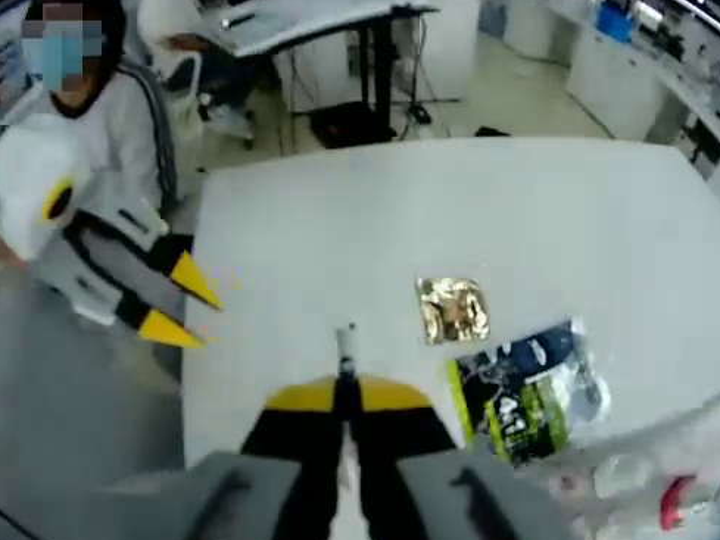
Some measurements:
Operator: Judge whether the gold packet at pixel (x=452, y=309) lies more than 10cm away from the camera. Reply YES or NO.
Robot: YES
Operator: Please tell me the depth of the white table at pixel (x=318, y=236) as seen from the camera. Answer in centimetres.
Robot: roughly 32.1cm
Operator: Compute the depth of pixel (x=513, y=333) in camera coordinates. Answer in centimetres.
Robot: roughly 26.1cm
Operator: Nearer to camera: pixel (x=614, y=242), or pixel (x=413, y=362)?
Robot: pixel (x=413, y=362)
